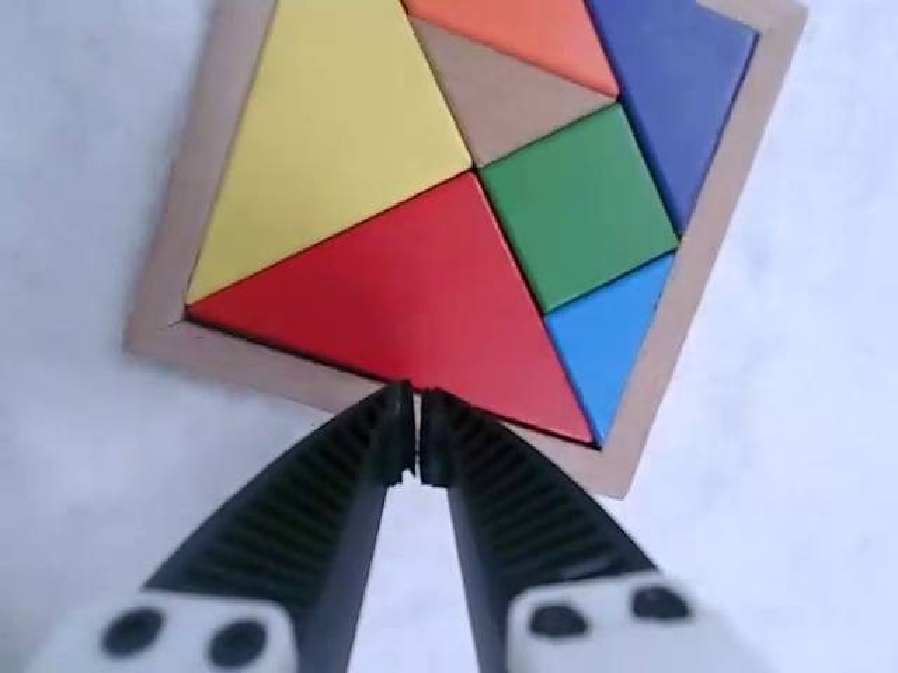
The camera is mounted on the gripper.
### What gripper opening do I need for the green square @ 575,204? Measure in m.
0.037m

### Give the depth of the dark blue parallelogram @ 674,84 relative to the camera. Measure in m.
0.150m

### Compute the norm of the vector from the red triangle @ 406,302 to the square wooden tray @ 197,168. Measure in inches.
2.2in

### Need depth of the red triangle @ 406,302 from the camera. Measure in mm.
150mm

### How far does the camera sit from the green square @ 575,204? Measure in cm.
15.0cm

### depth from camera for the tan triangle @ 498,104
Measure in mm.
147mm

